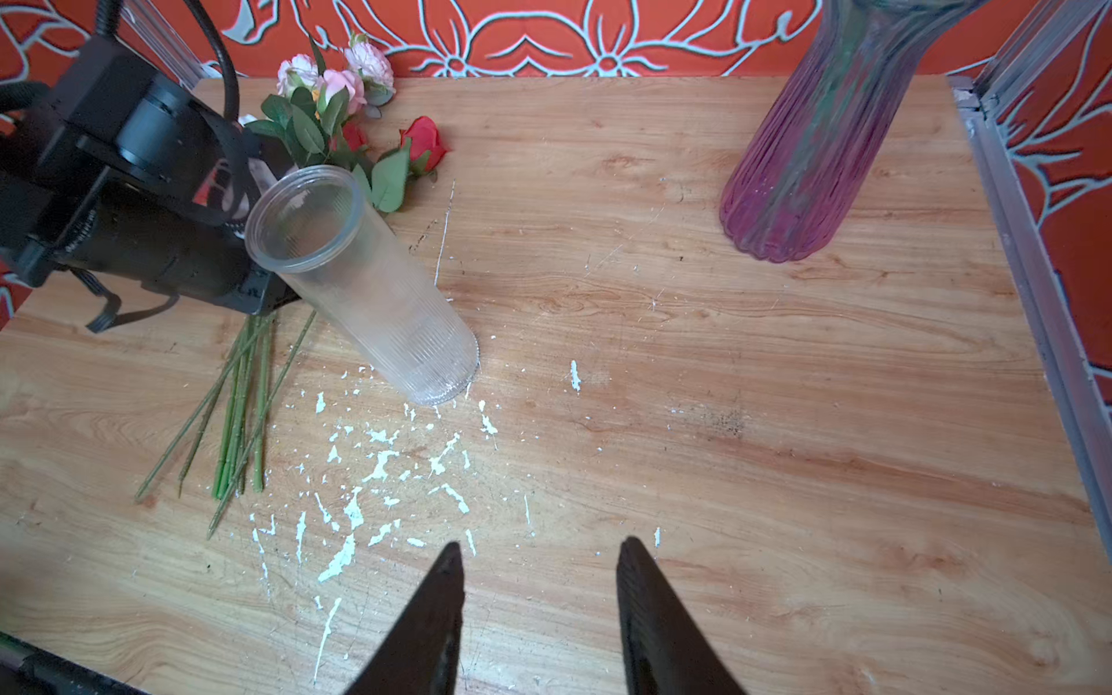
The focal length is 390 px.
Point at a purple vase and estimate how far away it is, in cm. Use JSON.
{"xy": [789, 194], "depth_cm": 32.4}
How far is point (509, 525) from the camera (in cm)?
31.8
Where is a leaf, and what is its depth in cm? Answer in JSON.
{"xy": [307, 131], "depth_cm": 46.8}
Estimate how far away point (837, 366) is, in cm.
33.6
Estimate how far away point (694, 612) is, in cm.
27.8
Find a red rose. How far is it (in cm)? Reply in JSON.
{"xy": [423, 131], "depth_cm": 47.6}
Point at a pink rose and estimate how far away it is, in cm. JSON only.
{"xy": [337, 78], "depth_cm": 48.8}
